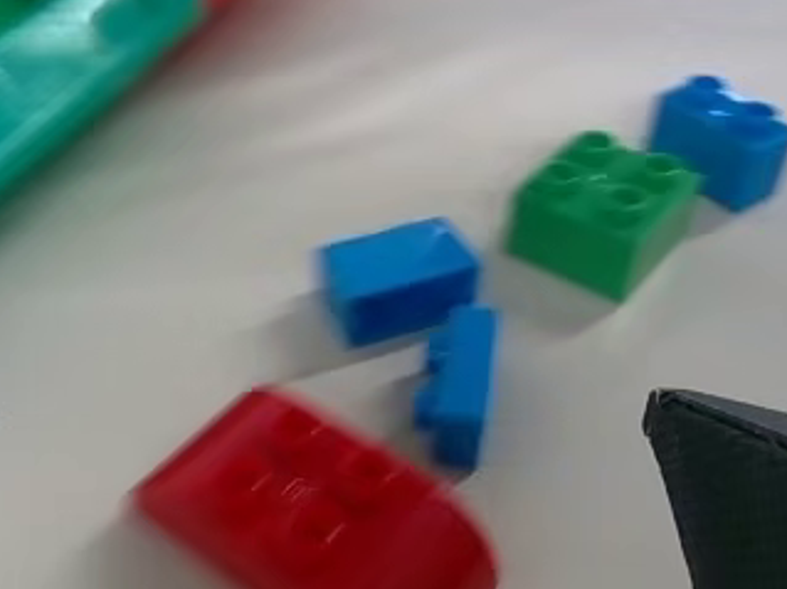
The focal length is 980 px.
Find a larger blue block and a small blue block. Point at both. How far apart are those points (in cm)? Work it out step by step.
Larger blue block: pixel (403, 282), depth ≈ 21.2 cm
Small blue block: pixel (457, 388), depth ≈ 18.9 cm
Gap across the image ≈ 2.3 cm
Depth gap = 21.2 − 18.9 = 2.3 cm
Straight-line distance = √(gap across the image² + depth gap²) = √(2.3² + 2.3²) = 3.3 cm
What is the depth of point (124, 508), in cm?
18.5
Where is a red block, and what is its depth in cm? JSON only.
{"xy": [317, 538], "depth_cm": 16.0}
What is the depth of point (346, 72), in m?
0.294
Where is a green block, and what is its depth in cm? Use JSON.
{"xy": [600, 210], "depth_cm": 21.6}
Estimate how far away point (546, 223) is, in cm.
22.0
